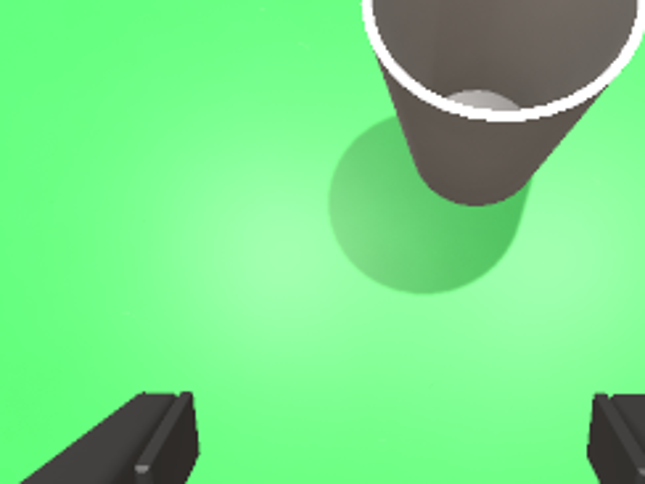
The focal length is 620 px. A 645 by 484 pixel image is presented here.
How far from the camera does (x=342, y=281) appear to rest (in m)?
0.28

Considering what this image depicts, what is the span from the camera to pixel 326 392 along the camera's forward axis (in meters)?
0.27

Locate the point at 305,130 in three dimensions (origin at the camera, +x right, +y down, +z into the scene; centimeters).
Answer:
(-0.7, -5.2, 30.2)

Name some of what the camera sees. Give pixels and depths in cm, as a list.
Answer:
- cup (500, 25): 24.7 cm

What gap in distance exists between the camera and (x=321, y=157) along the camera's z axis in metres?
0.30

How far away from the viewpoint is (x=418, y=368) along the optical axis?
10.31 inches

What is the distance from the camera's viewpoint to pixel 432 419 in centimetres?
25.5

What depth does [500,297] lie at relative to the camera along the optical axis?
26.4cm

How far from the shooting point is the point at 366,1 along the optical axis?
189 mm

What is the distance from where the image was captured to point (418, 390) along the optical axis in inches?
10.22
